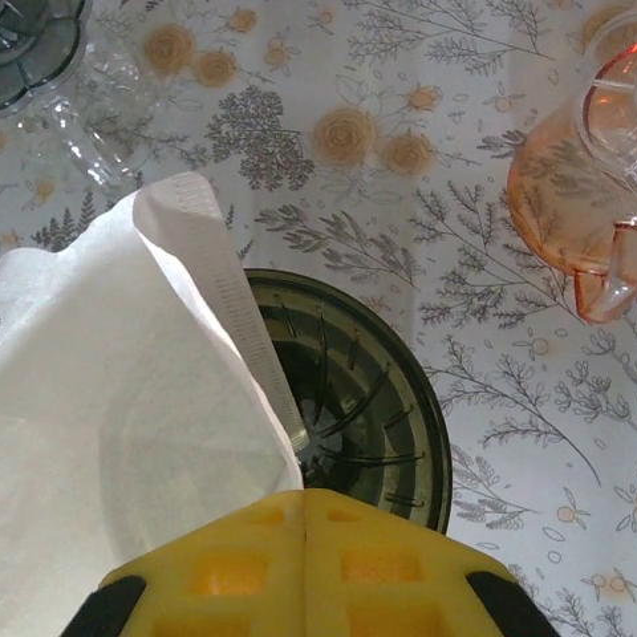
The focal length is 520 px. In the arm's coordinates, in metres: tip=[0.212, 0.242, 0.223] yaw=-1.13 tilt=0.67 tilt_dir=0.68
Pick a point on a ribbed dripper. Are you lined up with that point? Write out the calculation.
Ribbed dripper: at (380, 390)
Going straight down, the gripper lands at: (369, 455)
Offset right in the picture: about 0.013 m
Offset up in the picture: about 0.026 m
Picture right, in the arm's axes = (cos(yaw), sin(yaw)) = (cos(-1.13), sin(-1.13)) = (0.427, -0.904)
Picture up, in the arm's axes = (-sin(yaw), cos(yaw)) = (0.904, 0.427)
Move = offset right * picture right + offset up * picture up = 0.013 * (0.427, -0.904) + 0.026 * (0.904, 0.427) = (0.029, -0.001) m
Goal = tip + move = (0.212, 0.242) + (0.029, -0.001) = (0.241, 0.241) m
Distance to move = sqrt(0.029^2 + (-0.001)^2) = 0.029 m
Lined up (within 0.02 m)? 0.029 >= 0.02, so no
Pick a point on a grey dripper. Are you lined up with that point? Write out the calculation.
Grey dripper: at (3, 45)
Going straight down, the gripper lands at: (369, 455)
Offset right in the picture: about -0.162 m
Offset up in the picture: about 0.200 m
Picture right, in the arm's axes = (cos(yaw), sin(yaw)) = (cos(-1.13), sin(-1.13)) = (0.427, -0.904)
Picture up, in the arm's axes = (-sin(yaw), cos(yaw)) = (0.904, 0.427)
Move = offset right * picture right + offset up * picture up = -0.162 * (0.427, -0.904) + 0.200 * (0.904, 0.427) = (0.112, 0.232) m
Goal = tip + move = (0.212, 0.242) + (0.112, 0.232) = (0.324, 0.474) m
Distance to move = sqrt(0.112^2 + 0.232^2) = 0.258 m
Lined up (within 0.02 m)? 0.258 >= 0.02, so no
